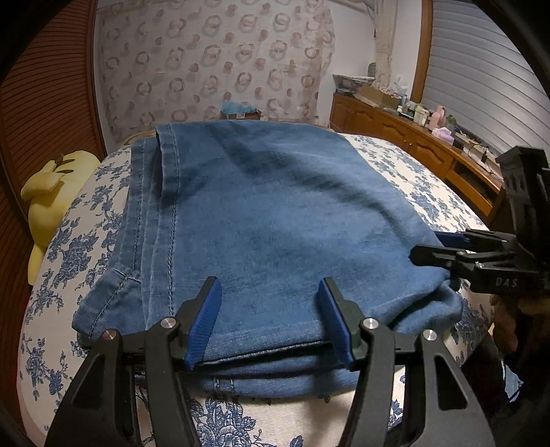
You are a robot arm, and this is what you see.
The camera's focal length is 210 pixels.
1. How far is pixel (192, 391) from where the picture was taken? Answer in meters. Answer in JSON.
{"answer_m": 0.089}
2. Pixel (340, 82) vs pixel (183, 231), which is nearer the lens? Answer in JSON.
{"answer": "pixel (183, 231)"}
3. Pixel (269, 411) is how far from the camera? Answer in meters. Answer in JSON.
{"answer_m": 0.086}
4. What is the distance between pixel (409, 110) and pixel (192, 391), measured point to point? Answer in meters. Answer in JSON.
{"answer_m": 2.078}
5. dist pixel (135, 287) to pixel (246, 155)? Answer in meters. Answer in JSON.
{"answer_m": 0.143}
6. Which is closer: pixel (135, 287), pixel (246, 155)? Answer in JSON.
{"answer": "pixel (135, 287)"}
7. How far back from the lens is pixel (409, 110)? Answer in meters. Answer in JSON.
{"answer_m": 1.301}
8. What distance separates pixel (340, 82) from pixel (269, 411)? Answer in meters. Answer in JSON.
{"answer_m": 2.369}
